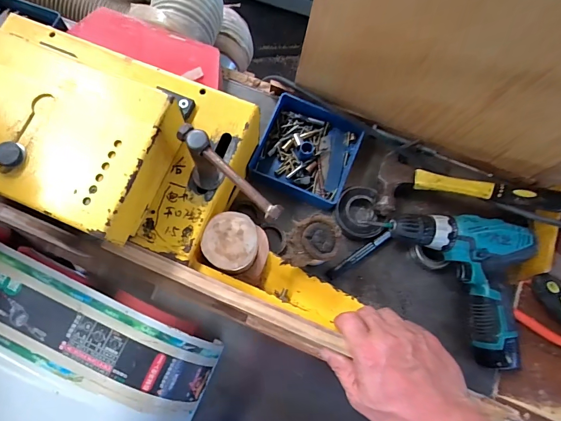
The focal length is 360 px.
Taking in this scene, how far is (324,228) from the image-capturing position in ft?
1.479

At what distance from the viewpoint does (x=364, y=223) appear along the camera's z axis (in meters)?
0.543

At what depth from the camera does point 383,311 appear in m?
0.408

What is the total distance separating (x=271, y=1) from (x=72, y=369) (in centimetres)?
142.4

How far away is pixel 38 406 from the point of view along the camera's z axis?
12.33 inches

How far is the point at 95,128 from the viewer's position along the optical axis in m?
0.329

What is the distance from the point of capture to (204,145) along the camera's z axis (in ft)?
1.070

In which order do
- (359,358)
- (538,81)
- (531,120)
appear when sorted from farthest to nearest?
(531,120) → (538,81) → (359,358)

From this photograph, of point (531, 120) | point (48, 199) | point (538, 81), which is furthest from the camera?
point (531, 120)

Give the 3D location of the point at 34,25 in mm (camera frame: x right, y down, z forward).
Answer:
(-317, -239, 440)

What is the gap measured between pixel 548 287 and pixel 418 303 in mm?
172

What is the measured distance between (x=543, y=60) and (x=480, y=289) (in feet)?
0.927

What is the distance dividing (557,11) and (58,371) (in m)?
0.567

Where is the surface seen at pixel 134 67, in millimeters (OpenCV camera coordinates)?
(-179, -176, 431)

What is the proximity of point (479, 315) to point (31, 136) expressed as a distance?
1.871 feet

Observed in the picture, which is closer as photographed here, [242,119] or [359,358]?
[359,358]

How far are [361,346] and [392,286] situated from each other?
20.0cm

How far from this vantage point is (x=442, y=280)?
557 mm

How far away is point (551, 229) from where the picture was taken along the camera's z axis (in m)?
0.532

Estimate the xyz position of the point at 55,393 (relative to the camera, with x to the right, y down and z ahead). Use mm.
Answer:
(-208, 169, 317)

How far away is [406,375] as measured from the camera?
345mm

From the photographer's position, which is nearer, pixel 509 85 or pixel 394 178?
pixel 509 85

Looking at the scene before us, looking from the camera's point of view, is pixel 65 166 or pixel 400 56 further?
pixel 400 56
